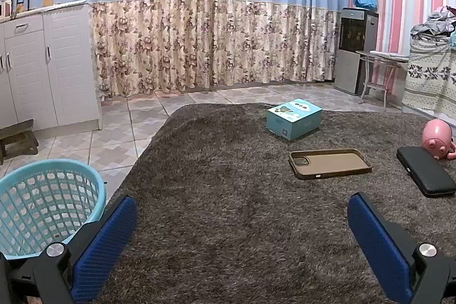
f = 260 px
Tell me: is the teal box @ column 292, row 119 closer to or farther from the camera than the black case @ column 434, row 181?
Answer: farther
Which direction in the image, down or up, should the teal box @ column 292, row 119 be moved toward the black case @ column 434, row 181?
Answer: down
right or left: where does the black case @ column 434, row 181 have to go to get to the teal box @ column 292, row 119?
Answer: left
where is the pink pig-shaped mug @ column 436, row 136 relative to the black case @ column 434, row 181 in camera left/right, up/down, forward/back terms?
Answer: right by 8 cm, up by 7 cm, forward by 9 cm
